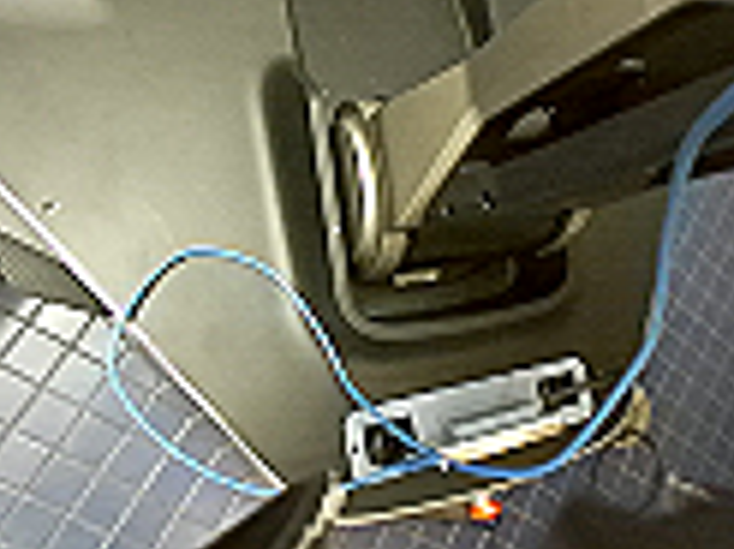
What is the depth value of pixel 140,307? ~357 mm
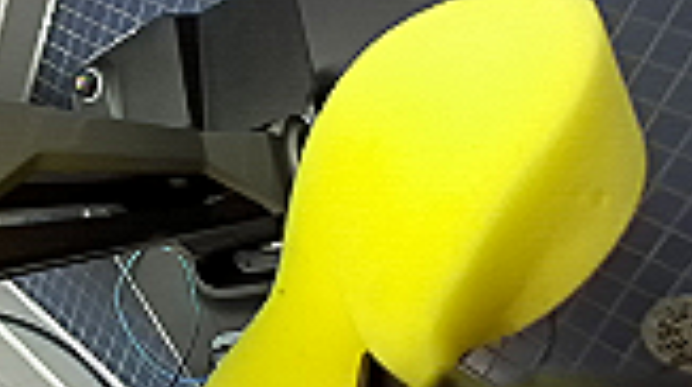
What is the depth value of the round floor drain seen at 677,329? ~575 mm
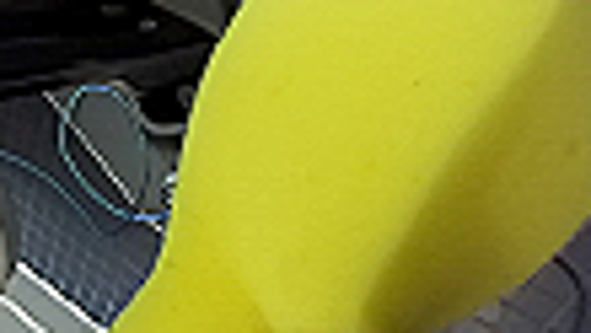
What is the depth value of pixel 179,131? ~518 mm
